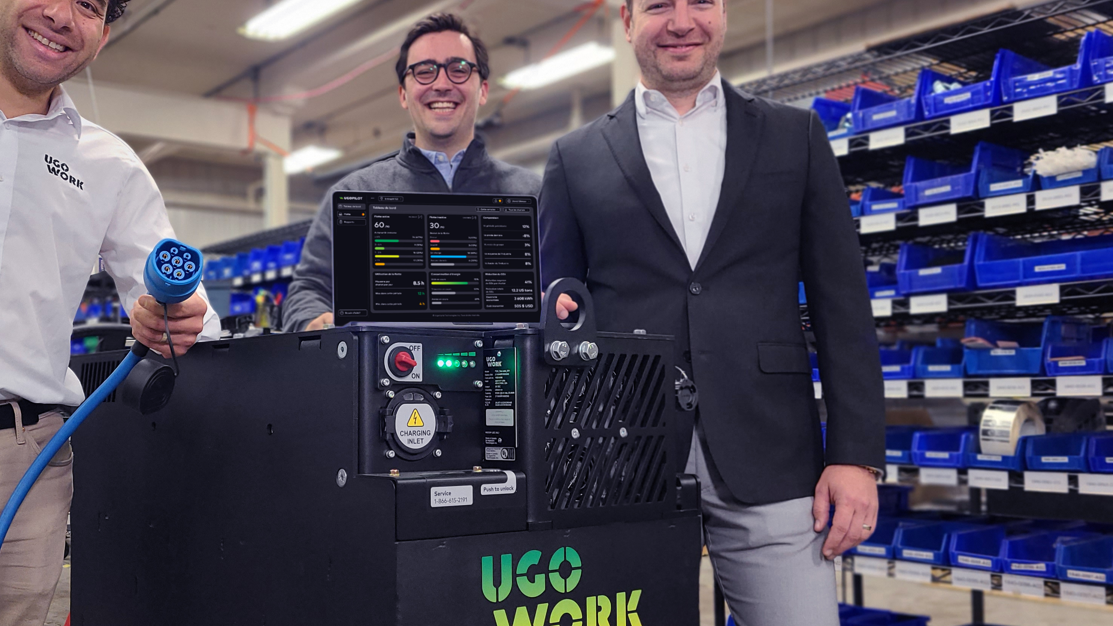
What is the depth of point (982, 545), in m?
2.313
